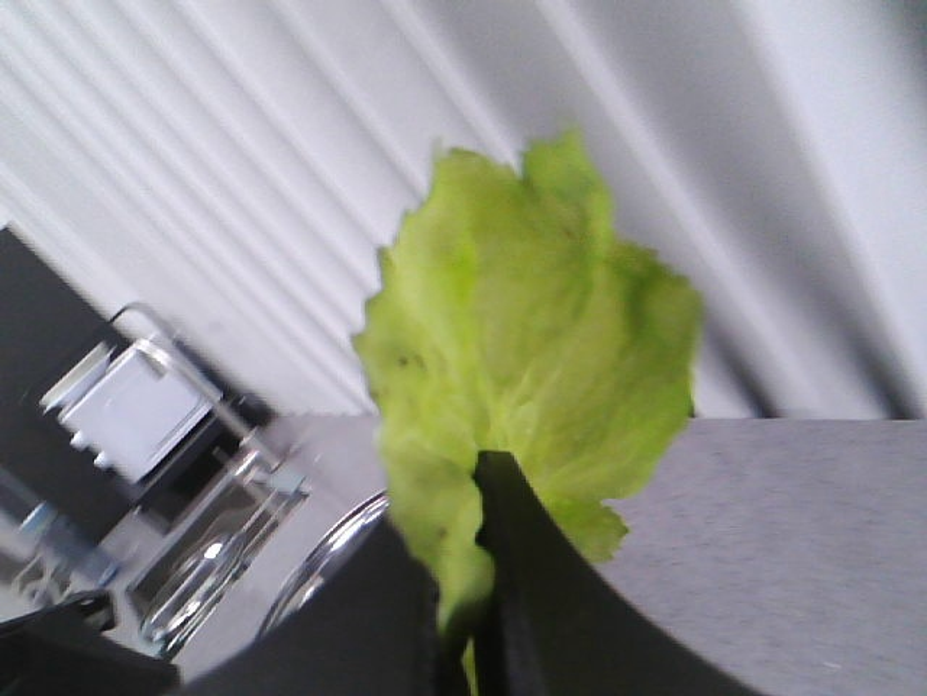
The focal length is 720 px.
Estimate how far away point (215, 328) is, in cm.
167.8
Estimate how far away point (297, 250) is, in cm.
106.2
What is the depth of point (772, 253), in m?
0.52
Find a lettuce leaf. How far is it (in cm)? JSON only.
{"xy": [529, 334], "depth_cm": 10.5}
